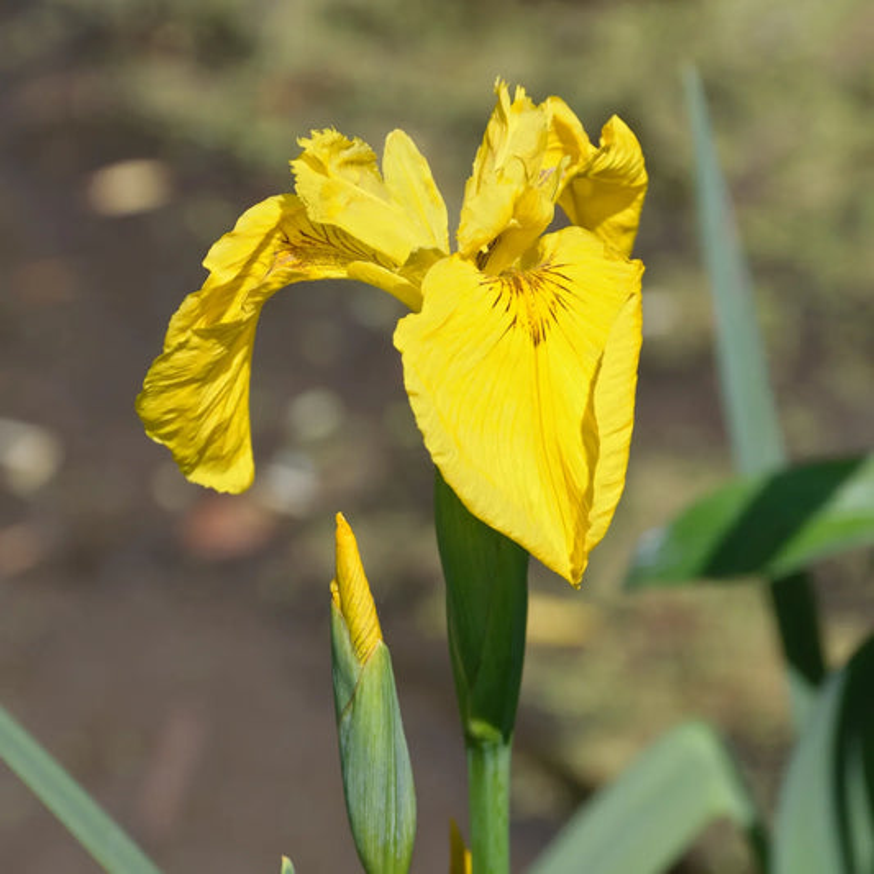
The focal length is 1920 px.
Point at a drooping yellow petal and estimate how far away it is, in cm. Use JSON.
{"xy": [520, 386], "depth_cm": 31.5}
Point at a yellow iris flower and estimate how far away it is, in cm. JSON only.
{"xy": [466, 323], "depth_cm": 31.7}
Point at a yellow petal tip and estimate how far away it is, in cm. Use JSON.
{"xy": [355, 594], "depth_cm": 32.3}
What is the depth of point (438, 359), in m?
0.31
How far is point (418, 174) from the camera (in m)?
0.35
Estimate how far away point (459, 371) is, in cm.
31.1
